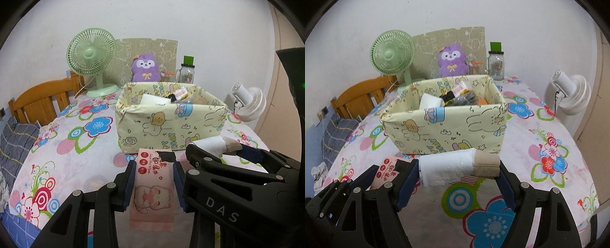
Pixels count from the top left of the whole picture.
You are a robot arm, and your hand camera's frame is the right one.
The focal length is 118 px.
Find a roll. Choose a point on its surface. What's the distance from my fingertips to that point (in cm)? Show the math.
Where the fingertips would meet: pixel (457, 163), depth ≈ 12.9 cm
Roll: pixel (457, 168), depth ≈ 10.5 cm
Forward = object depth - fingertip depth = 10.5 - 12.9 = -2.4 cm
Right of the fingertips ≈ 0.0 cm
Down from the fingertips ≈ -0.2 cm
Total distance = √(forward² + right² + down²) = √((-2.4)² + 0.0² + (-0.2)²) = 2.4 cm
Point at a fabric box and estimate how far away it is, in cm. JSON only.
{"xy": [446, 129], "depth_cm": 16.3}
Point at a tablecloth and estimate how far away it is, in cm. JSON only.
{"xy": [543, 141], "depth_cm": 20.1}
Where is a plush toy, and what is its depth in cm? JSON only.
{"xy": [453, 61], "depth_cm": 47.1}
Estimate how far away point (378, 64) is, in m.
0.37
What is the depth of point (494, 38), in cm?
46.0
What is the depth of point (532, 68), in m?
0.54
